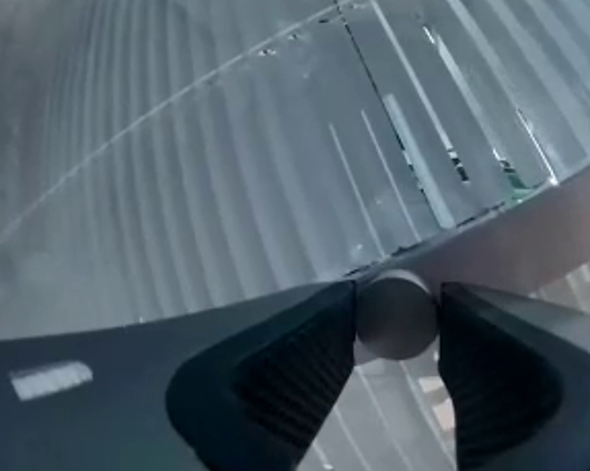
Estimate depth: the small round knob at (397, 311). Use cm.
11.4 centimeters
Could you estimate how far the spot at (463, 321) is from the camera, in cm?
8.9 centimeters
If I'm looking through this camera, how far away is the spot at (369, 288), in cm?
11.5 centimeters
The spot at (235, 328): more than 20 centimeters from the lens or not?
no
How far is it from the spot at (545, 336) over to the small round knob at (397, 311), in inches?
2.2 inches
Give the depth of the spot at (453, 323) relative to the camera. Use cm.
9.8 centimeters
